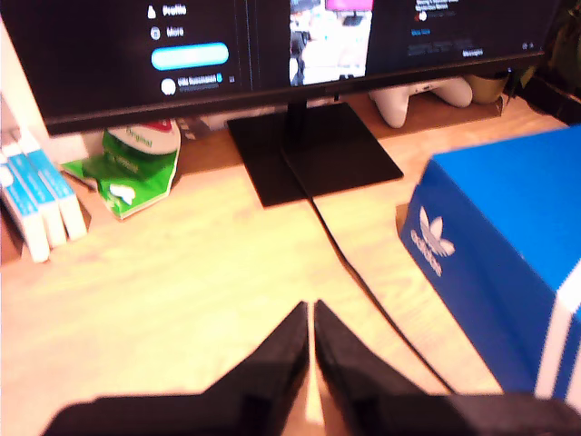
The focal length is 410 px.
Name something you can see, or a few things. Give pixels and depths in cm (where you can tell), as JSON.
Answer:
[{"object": "shoebox", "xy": [508, 263], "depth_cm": 30.2}, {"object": "cable", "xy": [358, 274]}]

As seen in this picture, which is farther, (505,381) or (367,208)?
(367,208)

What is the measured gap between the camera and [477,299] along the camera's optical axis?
0.34 metres

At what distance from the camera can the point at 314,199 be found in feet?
1.60

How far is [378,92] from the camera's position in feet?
1.99

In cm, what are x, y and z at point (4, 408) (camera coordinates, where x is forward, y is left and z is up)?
(30.9, 22.5, -13.8)

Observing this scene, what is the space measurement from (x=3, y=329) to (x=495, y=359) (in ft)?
1.36

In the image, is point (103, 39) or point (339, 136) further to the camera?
point (339, 136)

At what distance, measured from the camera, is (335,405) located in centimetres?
9.1

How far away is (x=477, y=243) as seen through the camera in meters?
0.33

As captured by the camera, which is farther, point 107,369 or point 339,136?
point 339,136

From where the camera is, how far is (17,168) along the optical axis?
0.42m

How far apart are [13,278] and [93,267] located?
0.07 m

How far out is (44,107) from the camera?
347mm

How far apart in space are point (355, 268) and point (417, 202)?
0.296ft

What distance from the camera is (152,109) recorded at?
37.7 centimetres

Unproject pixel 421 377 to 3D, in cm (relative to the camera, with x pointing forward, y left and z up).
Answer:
(34.3, -10.0, -12.6)

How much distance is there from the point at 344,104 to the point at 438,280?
344 mm
